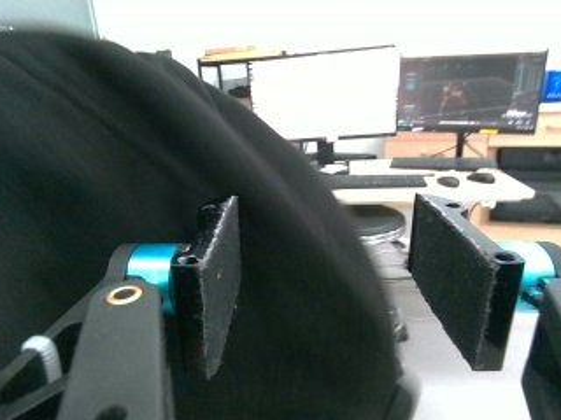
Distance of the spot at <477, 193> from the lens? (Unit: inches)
51.9 in.
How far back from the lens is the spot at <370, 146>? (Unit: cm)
248.2 cm.
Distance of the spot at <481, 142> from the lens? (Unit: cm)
222.0 cm.
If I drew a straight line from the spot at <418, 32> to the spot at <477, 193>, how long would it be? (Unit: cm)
171.2 cm.
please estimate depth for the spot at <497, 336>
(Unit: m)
0.078 m.
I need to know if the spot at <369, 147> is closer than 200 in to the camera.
Yep.
